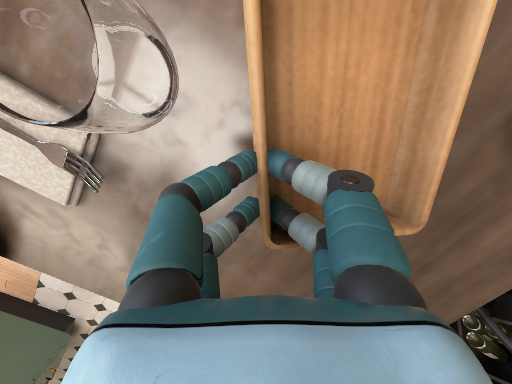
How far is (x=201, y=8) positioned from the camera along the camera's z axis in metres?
0.144

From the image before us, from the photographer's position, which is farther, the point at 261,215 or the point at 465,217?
the point at 465,217

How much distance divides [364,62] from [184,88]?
14.5 cm

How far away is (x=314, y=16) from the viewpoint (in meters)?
0.105

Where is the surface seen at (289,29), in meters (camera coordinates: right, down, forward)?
(0.020, -0.096, 0.106)

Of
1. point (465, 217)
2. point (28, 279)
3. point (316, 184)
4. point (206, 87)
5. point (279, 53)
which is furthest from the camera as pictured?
point (28, 279)

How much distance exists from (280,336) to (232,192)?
7.16 inches

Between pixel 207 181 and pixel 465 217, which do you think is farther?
pixel 465 217

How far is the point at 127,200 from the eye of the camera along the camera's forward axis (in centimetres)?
21.1

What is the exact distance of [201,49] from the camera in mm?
155

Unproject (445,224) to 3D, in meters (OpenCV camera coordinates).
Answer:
(0.233, 0.040, 0.221)

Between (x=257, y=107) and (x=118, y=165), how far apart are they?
18.2 cm

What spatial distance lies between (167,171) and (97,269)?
191mm

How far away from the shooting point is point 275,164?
102mm

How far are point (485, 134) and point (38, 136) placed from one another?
0.439m

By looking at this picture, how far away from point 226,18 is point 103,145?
0.552ft

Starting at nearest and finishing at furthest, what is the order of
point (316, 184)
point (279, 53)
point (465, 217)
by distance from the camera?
point (316, 184) → point (279, 53) → point (465, 217)

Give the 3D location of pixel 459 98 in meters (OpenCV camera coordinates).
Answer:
(0.113, -0.052, 0.100)

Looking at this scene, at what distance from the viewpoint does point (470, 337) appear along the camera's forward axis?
92.9 cm

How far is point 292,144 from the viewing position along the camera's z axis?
0.130m

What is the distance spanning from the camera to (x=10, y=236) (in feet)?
0.763

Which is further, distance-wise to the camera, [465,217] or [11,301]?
[11,301]

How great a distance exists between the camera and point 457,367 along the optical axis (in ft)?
0.085
